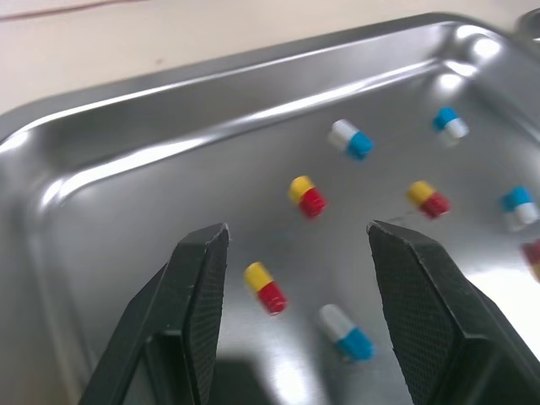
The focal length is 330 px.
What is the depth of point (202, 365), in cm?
6.7
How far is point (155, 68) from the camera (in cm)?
17.6
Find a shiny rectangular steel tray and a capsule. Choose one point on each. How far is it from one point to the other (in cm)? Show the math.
Shiny rectangular steel tray: pixel (124, 166), depth ≈ 14.2 cm
Capsule: pixel (257, 278), depth ≈ 12.5 cm
Offset across the image ≈ 7.3 cm
Depth offset = 14.2 - 12.5 = 1.7 cm
Straight-line distance = √(offset across the image² + depth offset²) = √(7.3² + 1.7²) = 7.5 cm
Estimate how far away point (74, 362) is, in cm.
10.0
